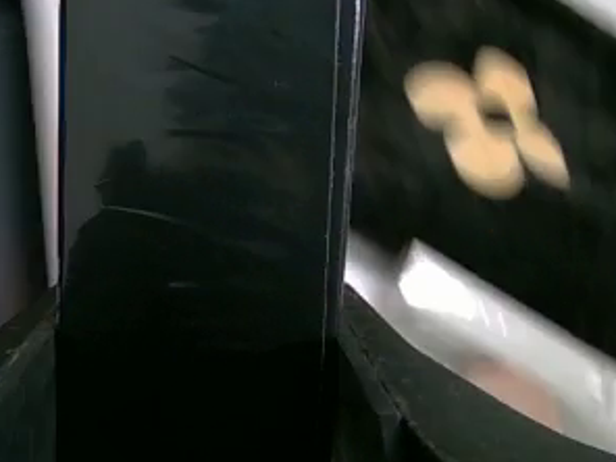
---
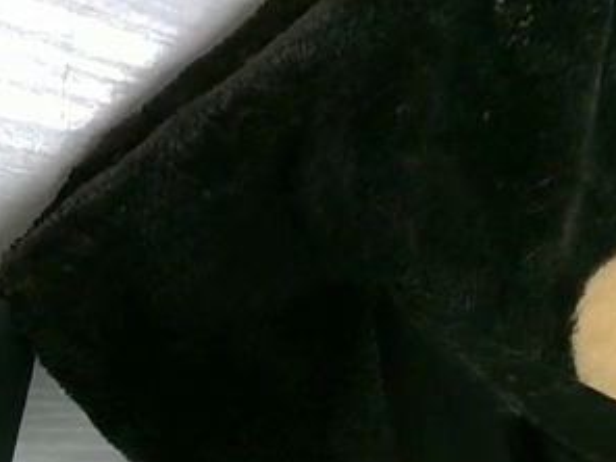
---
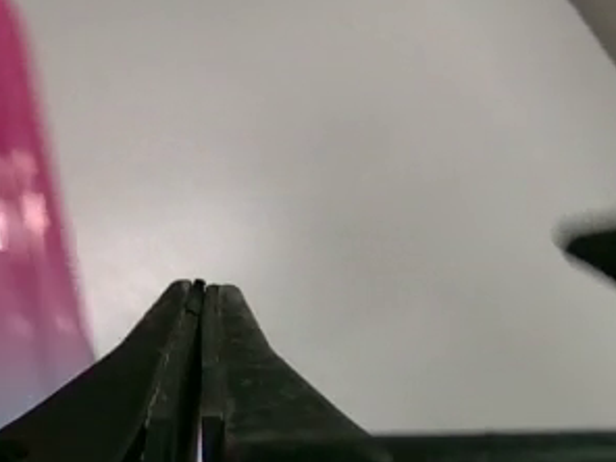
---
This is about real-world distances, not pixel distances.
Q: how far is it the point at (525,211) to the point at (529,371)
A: 144 millimetres
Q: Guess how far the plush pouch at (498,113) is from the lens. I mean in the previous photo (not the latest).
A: 166 millimetres
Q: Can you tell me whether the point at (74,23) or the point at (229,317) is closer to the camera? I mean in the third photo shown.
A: The point at (229,317)
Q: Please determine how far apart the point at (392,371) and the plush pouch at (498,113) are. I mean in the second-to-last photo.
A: 59 millimetres
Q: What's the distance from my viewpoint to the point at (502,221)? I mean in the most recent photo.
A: 710 millimetres
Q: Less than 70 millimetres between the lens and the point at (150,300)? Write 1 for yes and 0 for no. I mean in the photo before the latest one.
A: 0
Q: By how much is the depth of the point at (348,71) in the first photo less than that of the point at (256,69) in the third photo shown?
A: 560 millimetres
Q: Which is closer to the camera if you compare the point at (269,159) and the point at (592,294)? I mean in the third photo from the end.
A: The point at (269,159)
